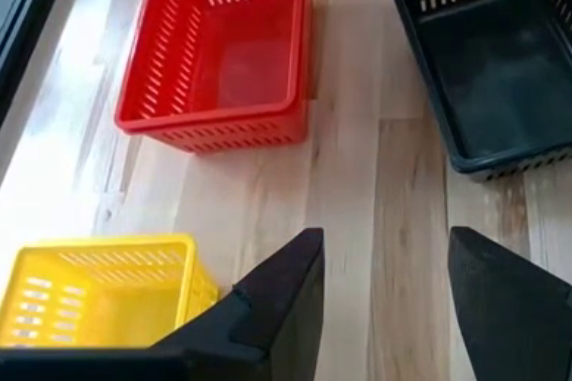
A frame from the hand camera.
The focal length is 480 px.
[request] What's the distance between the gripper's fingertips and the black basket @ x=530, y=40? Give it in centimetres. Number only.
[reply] 26.7
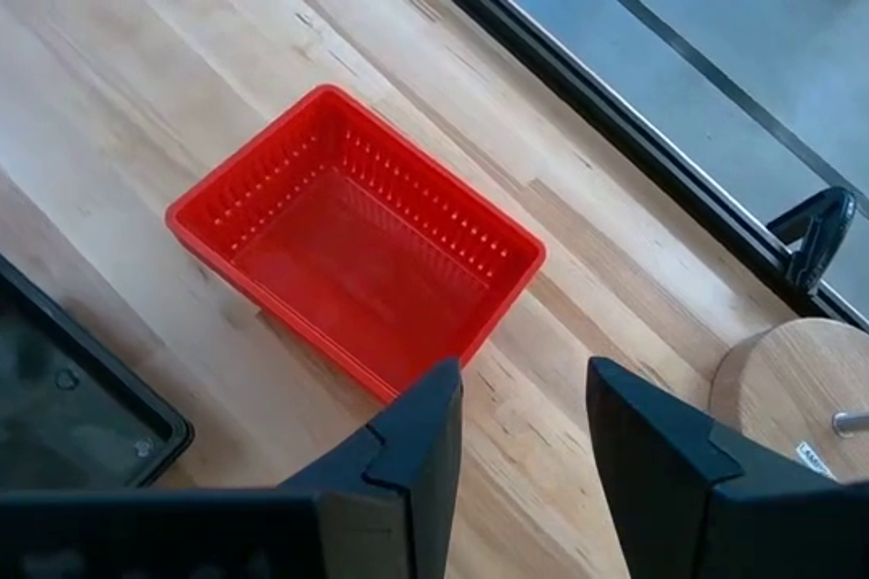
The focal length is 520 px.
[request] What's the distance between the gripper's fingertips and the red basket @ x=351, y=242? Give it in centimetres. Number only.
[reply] 24.0
